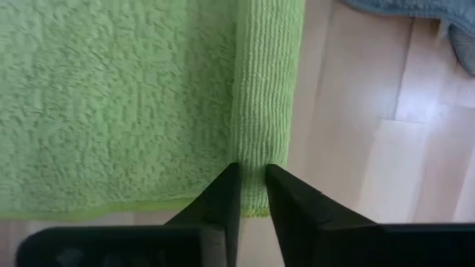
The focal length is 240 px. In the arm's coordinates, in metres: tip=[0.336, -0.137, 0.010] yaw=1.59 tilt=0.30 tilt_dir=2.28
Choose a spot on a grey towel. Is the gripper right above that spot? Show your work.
Grey towel: at (442, 11)
Spot straight below the gripper: (257, 171)
Error right in the image ≈ 0.091 m
Error up in the image ≈ 0.076 m
Image right, in the arm's axes = (cos(yaw), sin(yaw)) = (cos(1.59), sin(1.59)) = (-0.019, 1.000)
Image up, in the arm's axes = (-sin(yaw), cos(yaw)) = (-1.000, -0.019)
Move = error right × image right + error up × image up = 0.091 × (-0.019, 1.000) + 0.076 × (-1.000, -0.019) = (-0.078, 0.090) m
Goal = tip + move = (0.336, -0.137) + (-0.078, 0.090) = (0.258, -0.047) m
Length of the move = √((-0.078)² + 0.090²) = 0.119 m
Lined up (within 0.02 m)? 0.119 ≥ 0.02, so no
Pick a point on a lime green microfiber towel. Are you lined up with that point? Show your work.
Lime green microfiber towel: at (147, 82)
Spot straight below the gripper: (257, 171)
Error right in the image ≈ -0.048 m
Error up in the image ≈ 0.041 m
Image right, in the arm's axes = (cos(yaw), sin(yaw)) = (cos(1.59), sin(1.59)) = (-0.019, 1.000)
Image up, in the arm's axes = (-sin(yaw), cos(yaw)) = (-1.000, -0.019)
Move = error right × image right + error up × image up = -0.048 × (-0.019, 1.000) + 0.041 × (-1.000, -0.019) = (-0.040, -0.049) m
Goal = tip + move = (0.336, -0.137) + (-0.040, -0.049) = (0.296, -0.186) m
Length of the move = √((-0.040)² + (-0.049)²) = 0.063 m
Lined up (within 0.02 m)? 0.063 ≥ 0.02, so no
